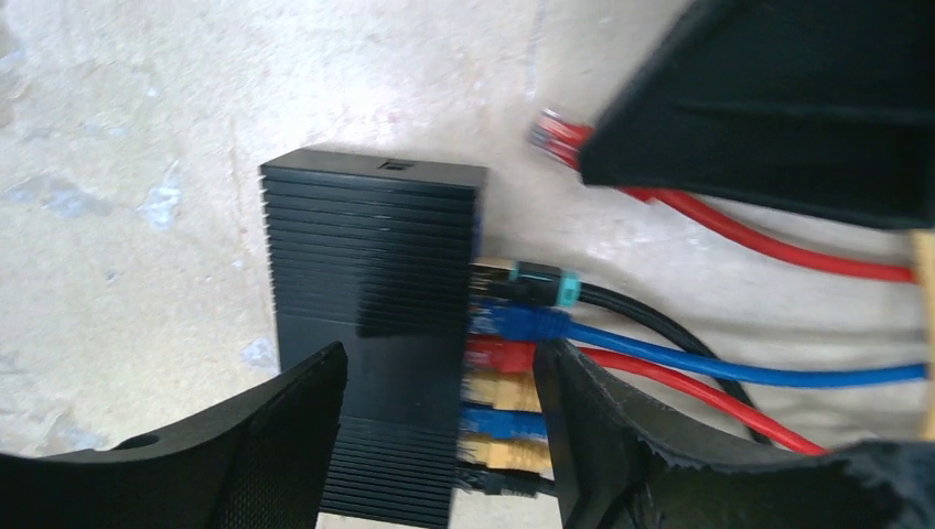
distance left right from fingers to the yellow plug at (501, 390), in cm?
Right 1.7 cm
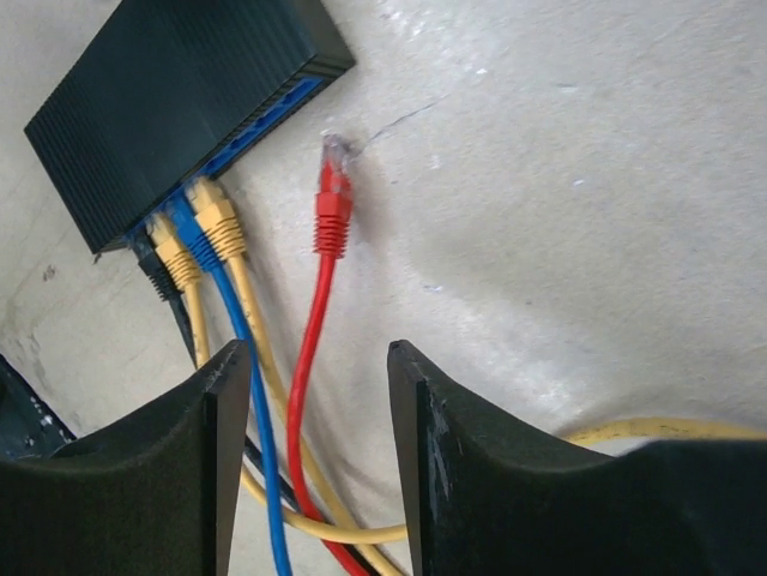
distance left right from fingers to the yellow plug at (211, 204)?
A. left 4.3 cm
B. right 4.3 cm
A. left 4.3 cm
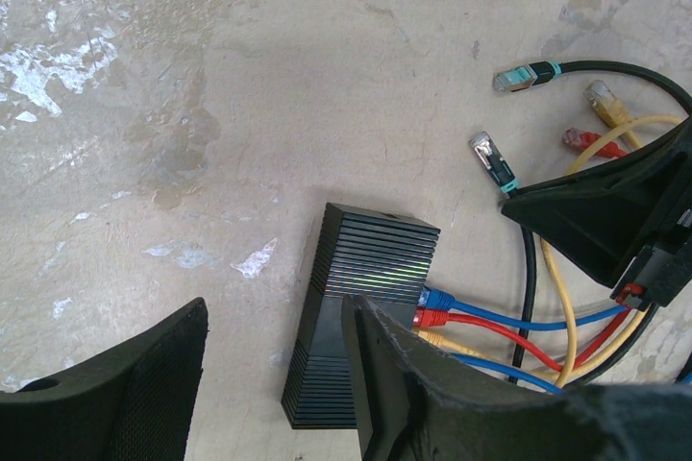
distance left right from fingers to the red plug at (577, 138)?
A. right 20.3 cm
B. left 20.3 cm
A. right 20.3 cm
